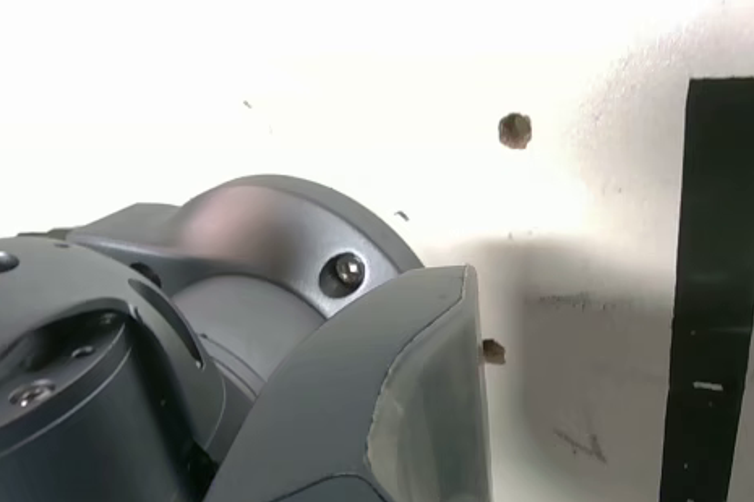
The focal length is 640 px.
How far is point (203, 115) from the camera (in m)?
0.183
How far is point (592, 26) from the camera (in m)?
0.141
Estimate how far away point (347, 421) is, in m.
0.081
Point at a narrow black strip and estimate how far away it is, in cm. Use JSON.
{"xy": [732, 115], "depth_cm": 14.1}
